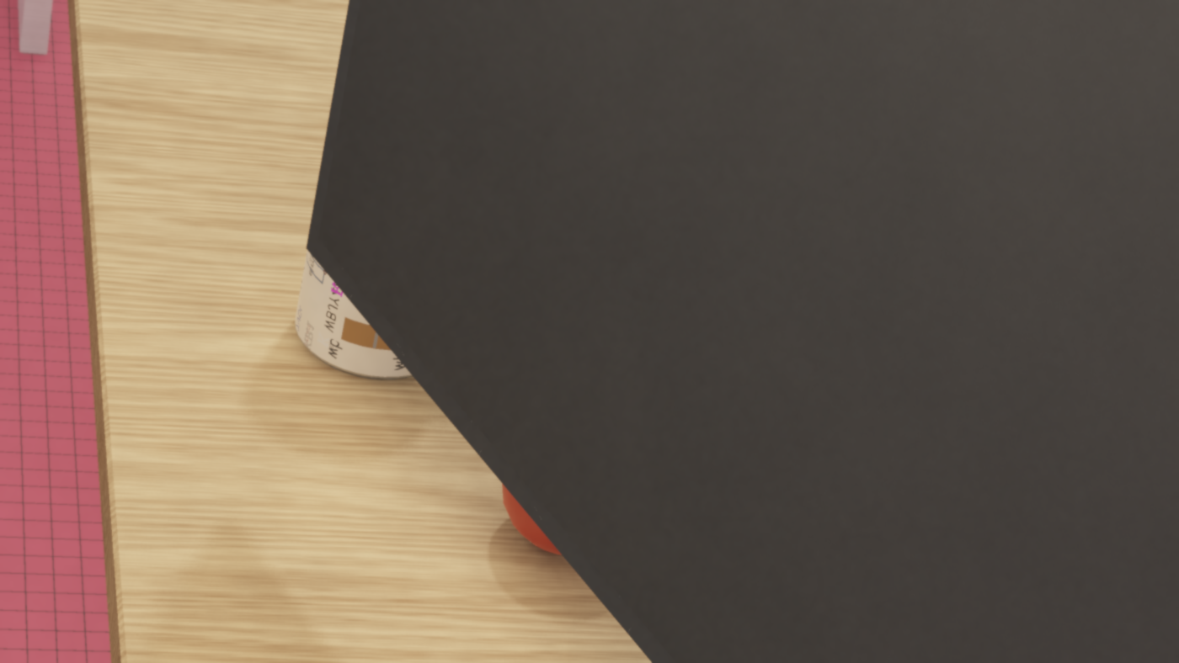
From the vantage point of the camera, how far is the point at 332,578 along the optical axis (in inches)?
43.22

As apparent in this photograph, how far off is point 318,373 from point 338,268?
13.5cm

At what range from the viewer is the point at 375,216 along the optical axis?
105.8 centimetres

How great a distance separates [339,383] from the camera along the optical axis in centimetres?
121.4

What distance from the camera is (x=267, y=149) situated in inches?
54.07

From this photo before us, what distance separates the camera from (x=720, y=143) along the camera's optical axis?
85.4 centimetres

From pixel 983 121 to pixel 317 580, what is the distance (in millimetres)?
447

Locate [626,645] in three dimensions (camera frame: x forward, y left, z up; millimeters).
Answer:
(1101, -16, -133)

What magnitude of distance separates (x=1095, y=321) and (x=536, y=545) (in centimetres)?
45.4

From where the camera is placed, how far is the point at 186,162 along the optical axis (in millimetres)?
1346

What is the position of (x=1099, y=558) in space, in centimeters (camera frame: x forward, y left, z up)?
(73.4, -14.3, -6.4)

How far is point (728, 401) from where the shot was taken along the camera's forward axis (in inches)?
34.33

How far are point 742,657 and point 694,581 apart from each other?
0.034m

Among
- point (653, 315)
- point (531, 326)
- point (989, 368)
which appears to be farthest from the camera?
point (531, 326)

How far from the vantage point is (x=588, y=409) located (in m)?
0.946

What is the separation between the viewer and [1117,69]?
699 mm

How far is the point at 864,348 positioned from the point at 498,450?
234 mm

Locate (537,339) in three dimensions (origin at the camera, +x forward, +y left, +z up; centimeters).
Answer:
(96.7, 1.9, -0.3)

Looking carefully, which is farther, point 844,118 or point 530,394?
point 530,394

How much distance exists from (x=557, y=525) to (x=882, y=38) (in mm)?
274

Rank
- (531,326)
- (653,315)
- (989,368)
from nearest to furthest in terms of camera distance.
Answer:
(989,368) < (653,315) < (531,326)

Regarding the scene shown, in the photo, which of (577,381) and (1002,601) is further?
(577,381)
